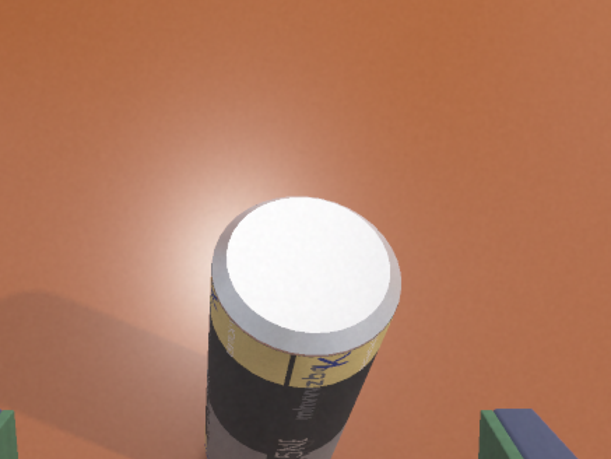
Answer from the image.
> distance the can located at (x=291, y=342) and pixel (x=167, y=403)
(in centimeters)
Approx. 14.3 centimeters.
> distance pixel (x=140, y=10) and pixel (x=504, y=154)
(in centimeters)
Approx. 27.4 centimeters.
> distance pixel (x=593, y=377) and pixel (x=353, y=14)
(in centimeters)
Approx. 30.5 centimeters.
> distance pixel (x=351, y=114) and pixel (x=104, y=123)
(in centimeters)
Approx. 15.6 centimeters.
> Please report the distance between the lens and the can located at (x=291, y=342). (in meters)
Approx. 0.168 meters.
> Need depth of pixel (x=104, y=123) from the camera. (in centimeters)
Approx. 39.1 centimeters.
